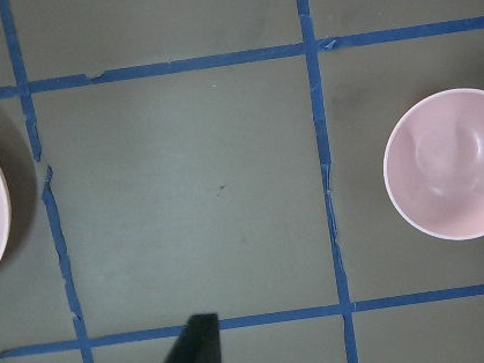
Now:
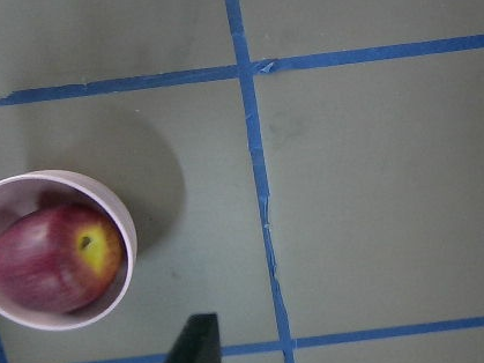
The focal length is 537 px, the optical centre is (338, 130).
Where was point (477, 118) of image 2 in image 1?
out of view
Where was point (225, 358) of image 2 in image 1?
[289, 323]
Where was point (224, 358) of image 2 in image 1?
[287, 324]
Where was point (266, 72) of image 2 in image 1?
[329, 48]
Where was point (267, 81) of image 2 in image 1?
[330, 57]
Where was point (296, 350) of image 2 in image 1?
[354, 314]
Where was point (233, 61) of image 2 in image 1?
[300, 40]
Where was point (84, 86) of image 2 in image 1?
[168, 64]
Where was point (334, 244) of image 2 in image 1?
[390, 209]
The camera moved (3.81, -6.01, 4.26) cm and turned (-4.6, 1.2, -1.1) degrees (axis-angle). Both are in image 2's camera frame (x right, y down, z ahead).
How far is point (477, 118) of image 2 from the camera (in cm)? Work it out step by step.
In image 1: out of view, so can't triangulate
Estimated depth ~ 40.9 cm
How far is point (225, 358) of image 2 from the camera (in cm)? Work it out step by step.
In image 1: (289, 323)
Lens distortion: small
Without the rotation = (289, 323) rotated by (4.6, -1.2, 1.1) degrees = (276, 275)
Parallax in y = 275 - 358 = -83 px
Pixels from centre = 275 - 130 = 145 px
Depth = (focal length * move down - pixels from centre * move ahead) / parallax = (537 * (-6.01) - 145 * 4.26) / (-83) = (-3227.37 - 617.7) / (-83) = -3845.07 / (-83) = 46.3 cm
